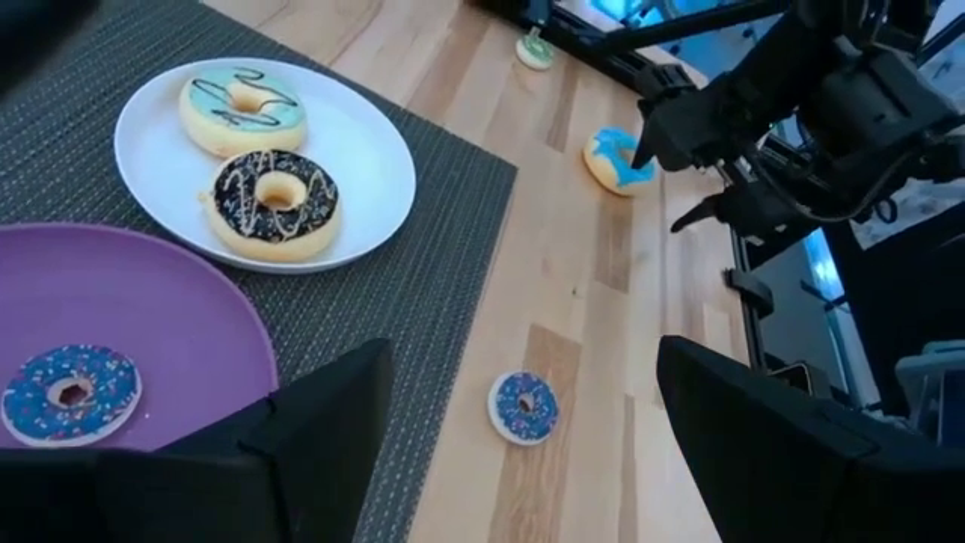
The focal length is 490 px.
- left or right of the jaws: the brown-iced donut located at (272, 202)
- Left
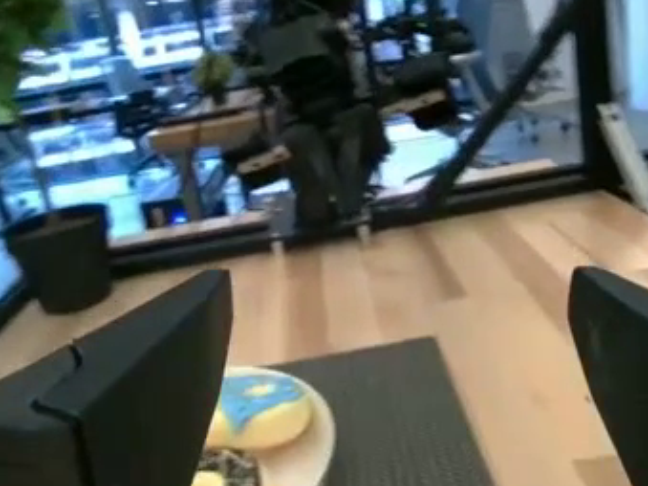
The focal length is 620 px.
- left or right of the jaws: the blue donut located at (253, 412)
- Left
